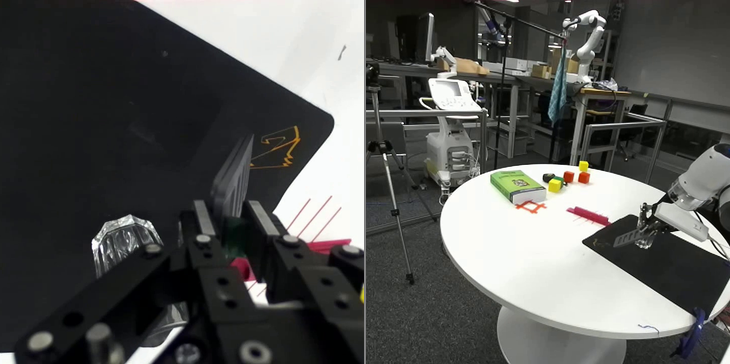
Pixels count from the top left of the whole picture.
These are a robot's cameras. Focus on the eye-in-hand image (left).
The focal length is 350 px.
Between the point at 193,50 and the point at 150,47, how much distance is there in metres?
0.032

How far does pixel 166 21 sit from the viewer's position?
22.6cm

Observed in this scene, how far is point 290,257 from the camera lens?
0.122 m

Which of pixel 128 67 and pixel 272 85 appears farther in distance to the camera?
pixel 272 85

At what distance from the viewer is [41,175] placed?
255 mm

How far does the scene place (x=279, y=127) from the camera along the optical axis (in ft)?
1.049

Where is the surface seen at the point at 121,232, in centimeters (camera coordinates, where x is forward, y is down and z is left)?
(29.5, 4.3, 5.3)

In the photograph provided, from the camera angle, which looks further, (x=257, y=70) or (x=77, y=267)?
(x=77, y=267)

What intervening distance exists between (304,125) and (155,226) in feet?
0.556

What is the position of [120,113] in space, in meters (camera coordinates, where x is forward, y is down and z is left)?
(0.251, -0.050, 0.046)

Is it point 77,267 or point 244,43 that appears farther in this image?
point 77,267

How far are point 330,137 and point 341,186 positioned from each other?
85 millimetres

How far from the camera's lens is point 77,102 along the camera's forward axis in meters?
0.234

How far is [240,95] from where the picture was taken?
0.928 feet

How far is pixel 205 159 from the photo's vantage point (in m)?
0.307

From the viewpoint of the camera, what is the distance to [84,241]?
31.1cm

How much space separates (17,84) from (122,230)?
0.143 m

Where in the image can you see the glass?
(123, 243)
